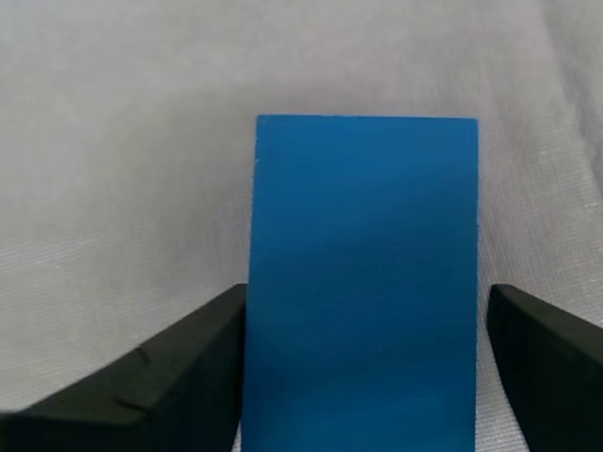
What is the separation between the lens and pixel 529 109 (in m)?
0.121

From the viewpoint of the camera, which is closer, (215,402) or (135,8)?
(215,402)

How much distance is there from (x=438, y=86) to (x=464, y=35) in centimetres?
1.4

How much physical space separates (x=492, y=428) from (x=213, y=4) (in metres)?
0.125

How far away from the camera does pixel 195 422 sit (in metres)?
0.073

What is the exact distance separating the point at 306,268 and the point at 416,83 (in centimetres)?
6.4

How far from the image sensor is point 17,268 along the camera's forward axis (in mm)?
134

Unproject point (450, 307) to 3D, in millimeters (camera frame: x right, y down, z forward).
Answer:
(25, 14, 83)

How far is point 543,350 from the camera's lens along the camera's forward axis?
0.082 meters

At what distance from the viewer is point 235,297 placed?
97 millimetres

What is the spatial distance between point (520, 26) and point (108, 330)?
0.127m

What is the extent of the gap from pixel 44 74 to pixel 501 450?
0.148 metres

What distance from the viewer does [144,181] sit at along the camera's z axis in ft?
0.432

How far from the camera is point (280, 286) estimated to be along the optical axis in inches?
3.39

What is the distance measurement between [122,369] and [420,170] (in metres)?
0.055

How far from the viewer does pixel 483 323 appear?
11.7 centimetres

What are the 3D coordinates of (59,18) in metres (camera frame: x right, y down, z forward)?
(-0.065, -0.056, 0.138)

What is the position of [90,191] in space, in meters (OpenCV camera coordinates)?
(-0.054, -0.009, 0.133)

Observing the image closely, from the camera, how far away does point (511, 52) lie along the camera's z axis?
12.3 centimetres

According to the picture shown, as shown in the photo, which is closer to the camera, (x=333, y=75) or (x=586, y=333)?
(x=586, y=333)

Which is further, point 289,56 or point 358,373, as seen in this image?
point 289,56
